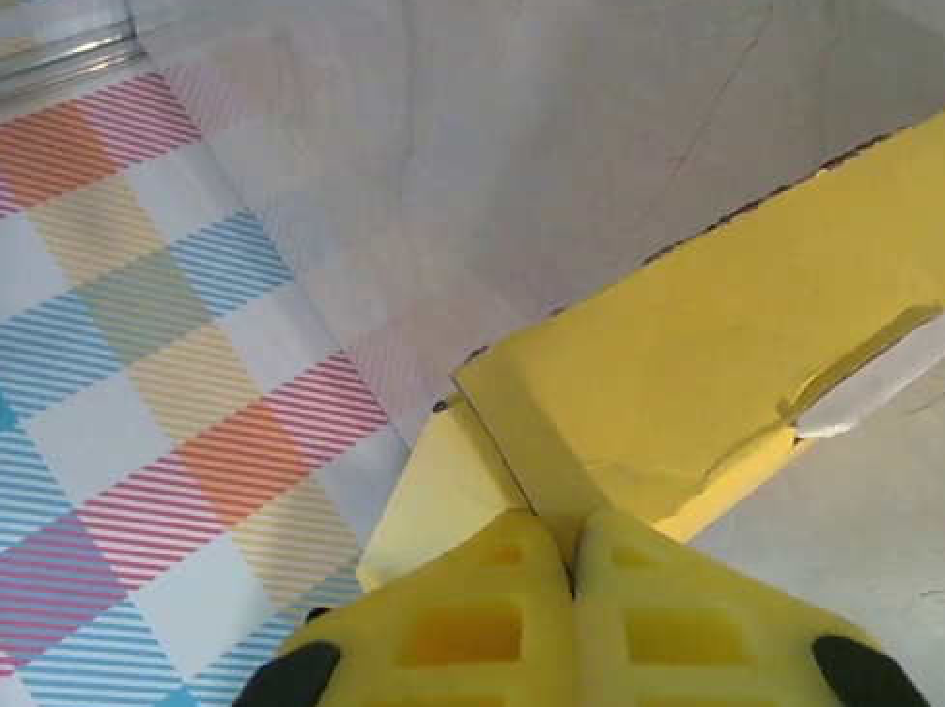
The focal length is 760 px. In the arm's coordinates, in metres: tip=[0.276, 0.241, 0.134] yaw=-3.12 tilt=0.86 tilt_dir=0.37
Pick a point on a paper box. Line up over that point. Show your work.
Paper box: at (785, 308)
Spot straight below the gripper: (640, 500)
Gap right in the image ≈ -0.003 m
Gap up in the image ≈ 0.010 m
Image right, in the arm's axes = (cos(yaw), sin(yaw)) = (cos(-3.12), sin(-3.12)) = (-1.000, -0.022)
Image up, in the arm's axes = (-sin(yaw), cos(yaw)) = (0.022, -1.000)
Move = gap right × image right + gap up × image up = -0.003 × (-1.000, -0.022) + 0.010 × (0.022, -1.000) = (0.003, -0.010) m
Goal = tip + move = (0.276, 0.241) + (0.003, -0.010) = (0.279, 0.231) m
Distance to move = √(0.003² + (-0.010)²) = 0.010 m
Lined up to begin with (within 0.02 m)? 0.010 < 0.02, so yes
